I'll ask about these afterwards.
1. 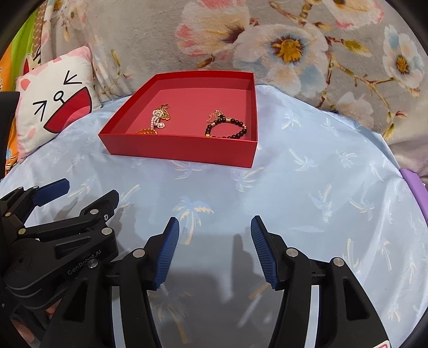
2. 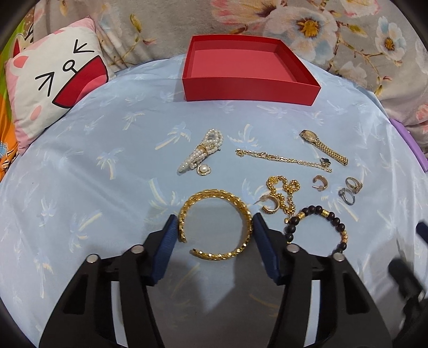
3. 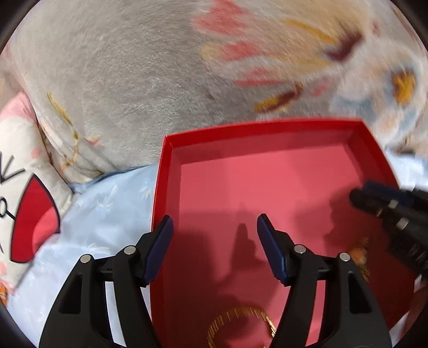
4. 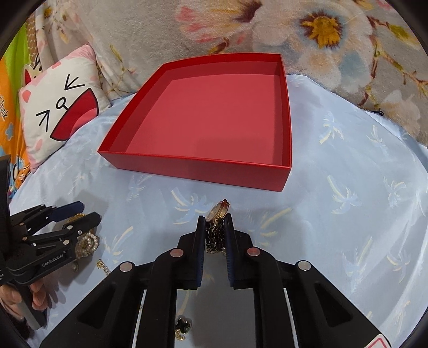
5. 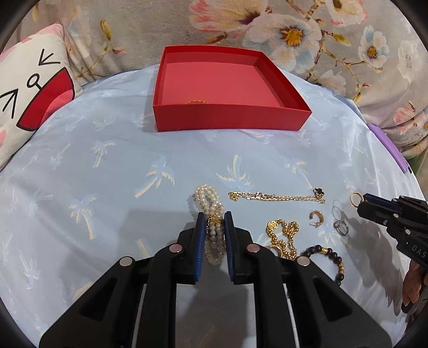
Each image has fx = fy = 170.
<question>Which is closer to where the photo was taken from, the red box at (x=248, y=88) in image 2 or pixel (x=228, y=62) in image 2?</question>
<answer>It's the red box at (x=248, y=88) in image 2.</answer>
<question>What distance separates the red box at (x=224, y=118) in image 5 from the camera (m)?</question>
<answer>Roughly 0.215 m from the viewpoint.</answer>
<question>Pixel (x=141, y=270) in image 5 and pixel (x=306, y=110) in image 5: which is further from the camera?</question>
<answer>Pixel (x=306, y=110) in image 5 is the farther one.</answer>
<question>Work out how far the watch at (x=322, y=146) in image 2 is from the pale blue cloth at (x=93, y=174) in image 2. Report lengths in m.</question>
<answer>Roughly 0.294 m.</answer>
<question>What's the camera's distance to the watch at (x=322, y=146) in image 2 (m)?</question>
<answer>I'd say 0.187 m.</answer>
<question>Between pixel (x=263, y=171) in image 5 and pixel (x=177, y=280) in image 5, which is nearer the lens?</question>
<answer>Pixel (x=177, y=280) in image 5 is in front.</answer>
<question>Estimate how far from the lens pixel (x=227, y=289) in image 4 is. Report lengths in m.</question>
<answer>I'd estimate 0.114 m.</answer>
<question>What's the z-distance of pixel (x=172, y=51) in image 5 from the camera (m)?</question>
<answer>It's 0.298 m away.</answer>
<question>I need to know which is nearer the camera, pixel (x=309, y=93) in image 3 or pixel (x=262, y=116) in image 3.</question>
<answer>Pixel (x=309, y=93) in image 3.</answer>
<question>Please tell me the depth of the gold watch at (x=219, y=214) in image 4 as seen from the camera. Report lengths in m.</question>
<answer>Depth: 0.114 m.</answer>
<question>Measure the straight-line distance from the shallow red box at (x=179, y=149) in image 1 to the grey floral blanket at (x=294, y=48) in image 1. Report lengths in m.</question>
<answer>About 0.319 m, straight-line.</answer>
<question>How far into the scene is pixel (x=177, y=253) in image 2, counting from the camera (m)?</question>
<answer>Close to 0.111 m.</answer>
